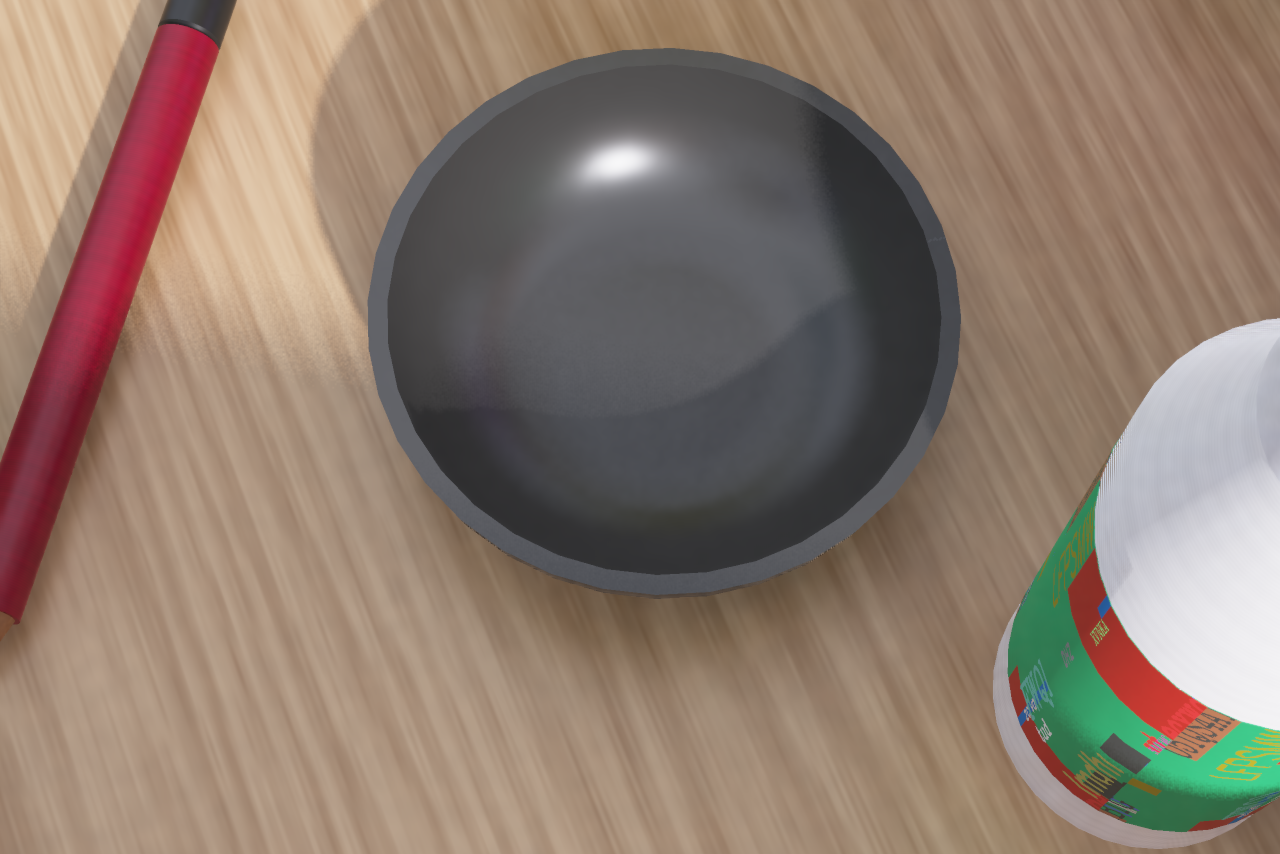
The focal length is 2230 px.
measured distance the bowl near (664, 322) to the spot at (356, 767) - 8.6 centimeters
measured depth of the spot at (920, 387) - 34.1 centimeters
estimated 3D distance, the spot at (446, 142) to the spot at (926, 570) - 10.1 centimeters
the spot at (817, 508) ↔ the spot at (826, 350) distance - 3.0 centimeters
